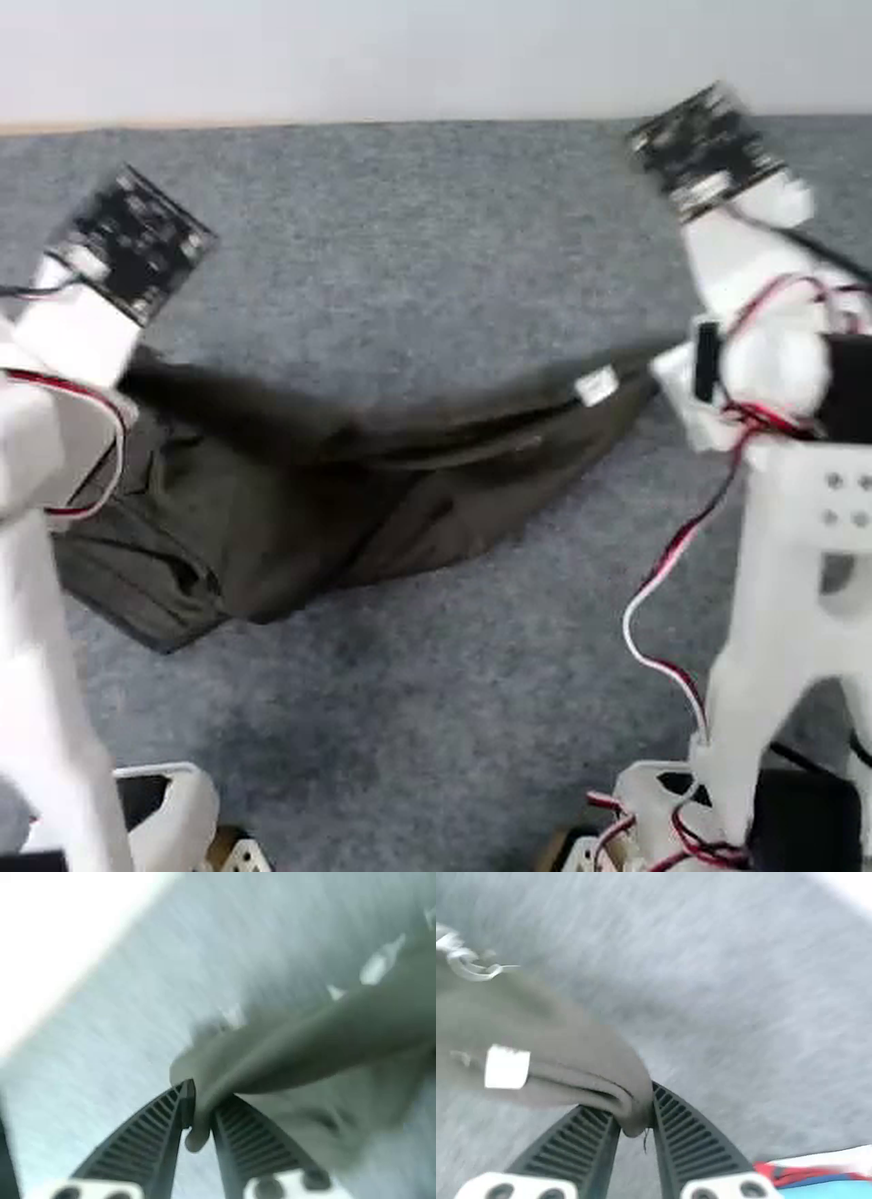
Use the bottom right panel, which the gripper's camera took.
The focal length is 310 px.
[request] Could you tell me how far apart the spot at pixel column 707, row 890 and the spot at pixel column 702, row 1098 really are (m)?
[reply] approx 0.23 metres
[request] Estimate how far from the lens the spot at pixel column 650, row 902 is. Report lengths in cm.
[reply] 33 centimetres or so.
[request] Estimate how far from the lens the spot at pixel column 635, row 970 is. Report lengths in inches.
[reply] Looks like 13 inches.
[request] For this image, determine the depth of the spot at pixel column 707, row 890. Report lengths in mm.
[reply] It's 346 millimetres away.
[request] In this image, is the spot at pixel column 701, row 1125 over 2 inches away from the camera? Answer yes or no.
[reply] Yes
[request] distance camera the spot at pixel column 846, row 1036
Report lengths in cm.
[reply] It's about 39 centimetres away.
